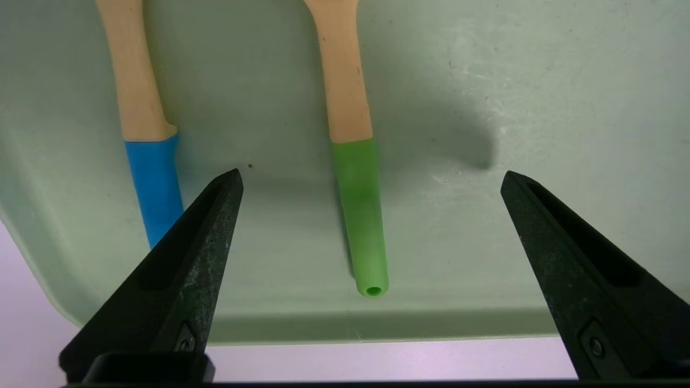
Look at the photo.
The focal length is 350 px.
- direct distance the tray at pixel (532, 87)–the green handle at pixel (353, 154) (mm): 67
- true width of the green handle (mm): 14
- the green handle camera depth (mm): 117
